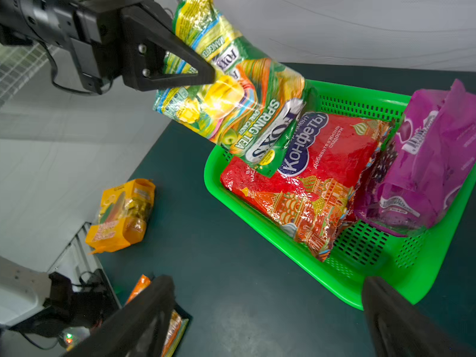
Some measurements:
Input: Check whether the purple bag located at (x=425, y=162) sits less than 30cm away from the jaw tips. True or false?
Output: True.
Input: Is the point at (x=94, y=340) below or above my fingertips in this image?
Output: Below.
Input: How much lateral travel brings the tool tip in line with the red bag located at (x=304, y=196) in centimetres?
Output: 6.2cm to the right.
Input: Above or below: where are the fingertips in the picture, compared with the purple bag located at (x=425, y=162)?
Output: Below.
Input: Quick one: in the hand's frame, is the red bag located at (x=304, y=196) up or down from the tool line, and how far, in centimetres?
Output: 7.6cm down.
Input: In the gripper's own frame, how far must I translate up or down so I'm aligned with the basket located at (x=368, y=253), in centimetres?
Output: 15.3cm down.
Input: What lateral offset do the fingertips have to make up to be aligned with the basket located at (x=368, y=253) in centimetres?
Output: 16.2cm to the right.
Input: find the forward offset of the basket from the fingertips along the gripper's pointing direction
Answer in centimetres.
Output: 16.6cm.
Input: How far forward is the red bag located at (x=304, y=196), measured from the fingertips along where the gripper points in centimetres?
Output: 19.8cm.
